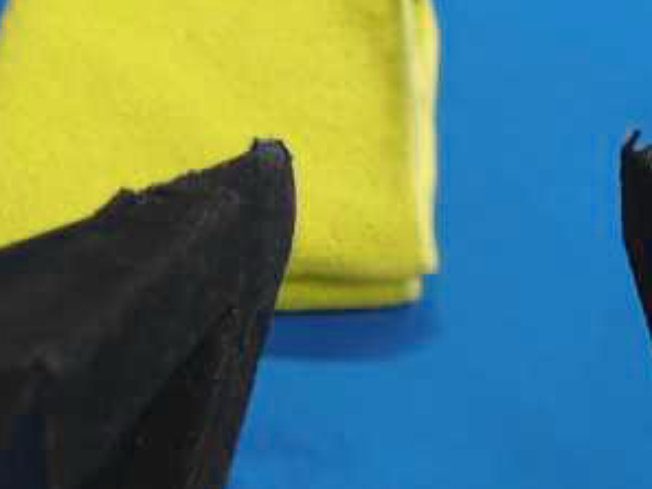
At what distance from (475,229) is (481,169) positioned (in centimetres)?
2.4

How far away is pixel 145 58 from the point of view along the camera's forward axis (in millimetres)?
449

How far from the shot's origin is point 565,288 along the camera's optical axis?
408mm

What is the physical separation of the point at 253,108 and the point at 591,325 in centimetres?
12.4

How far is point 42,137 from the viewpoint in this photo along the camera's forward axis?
1.402 ft

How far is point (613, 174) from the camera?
1.427ft

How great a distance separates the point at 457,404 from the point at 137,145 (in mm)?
125

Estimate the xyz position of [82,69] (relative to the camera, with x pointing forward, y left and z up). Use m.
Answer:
(0.445, 0.077, 0.056)

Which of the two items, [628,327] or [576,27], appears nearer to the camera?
[628,327]

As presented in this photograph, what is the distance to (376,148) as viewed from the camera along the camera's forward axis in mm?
420

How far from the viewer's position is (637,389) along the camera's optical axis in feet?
1.268

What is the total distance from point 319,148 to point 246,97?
3.2cm

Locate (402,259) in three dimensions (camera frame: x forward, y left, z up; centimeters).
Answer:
(39.2, -2.1, -0.4)

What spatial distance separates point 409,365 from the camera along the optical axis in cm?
39.4

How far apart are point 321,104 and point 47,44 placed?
0.301 feet

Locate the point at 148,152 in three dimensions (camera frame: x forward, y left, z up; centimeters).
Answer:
(42.4, 5.3, 2.8)

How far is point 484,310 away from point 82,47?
0.156 metres

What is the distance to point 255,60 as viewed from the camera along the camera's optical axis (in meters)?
0.448

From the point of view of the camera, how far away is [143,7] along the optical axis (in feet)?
1.520
